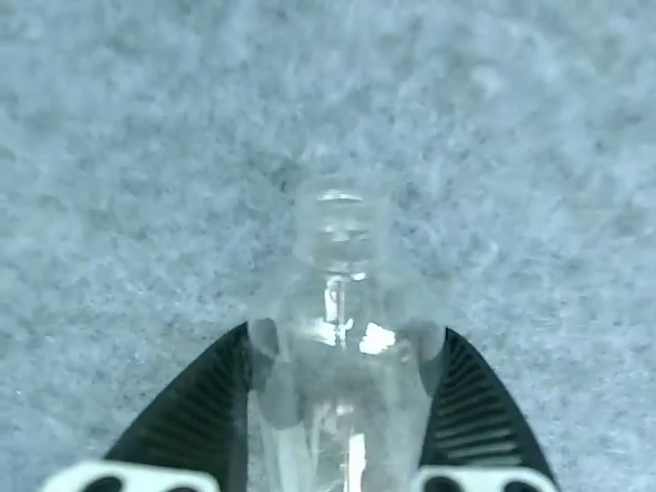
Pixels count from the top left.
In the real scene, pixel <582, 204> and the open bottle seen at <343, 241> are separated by 5 cm, point to point.
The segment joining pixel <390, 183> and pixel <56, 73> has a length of 8 cm.
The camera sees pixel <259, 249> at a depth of 11 cm.
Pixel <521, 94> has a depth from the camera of 10 cm.
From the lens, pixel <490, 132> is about 10 cm away.
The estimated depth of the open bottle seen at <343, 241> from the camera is 11 cm.
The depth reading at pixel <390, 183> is 11 cm.
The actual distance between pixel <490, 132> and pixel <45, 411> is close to 15 cm.
